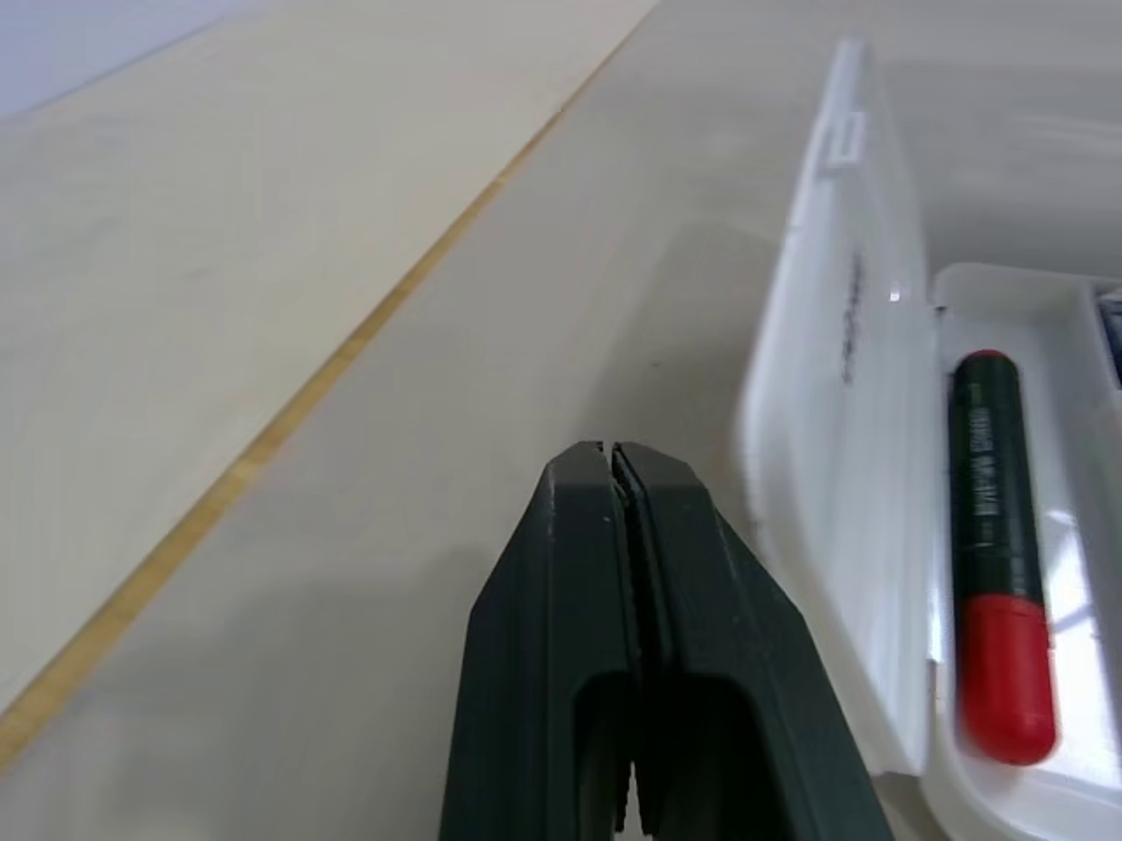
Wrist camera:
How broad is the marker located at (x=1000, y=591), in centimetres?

1.9 centimetres

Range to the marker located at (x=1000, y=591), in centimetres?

16.3 centimetres

